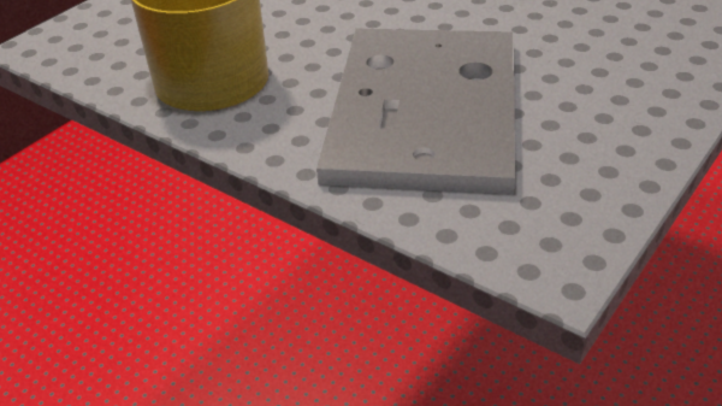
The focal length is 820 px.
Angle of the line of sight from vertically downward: 50 degrees
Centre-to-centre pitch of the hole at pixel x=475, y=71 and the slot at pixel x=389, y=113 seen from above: 10 cm
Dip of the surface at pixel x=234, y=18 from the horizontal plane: 90 degrees
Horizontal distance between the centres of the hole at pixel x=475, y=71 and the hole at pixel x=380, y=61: 9 cm
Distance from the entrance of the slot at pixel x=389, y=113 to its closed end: 1 cm
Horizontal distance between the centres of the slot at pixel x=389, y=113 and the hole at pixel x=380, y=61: 8 cm
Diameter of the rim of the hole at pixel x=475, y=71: 3 cm
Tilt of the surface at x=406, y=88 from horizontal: 0 degrees
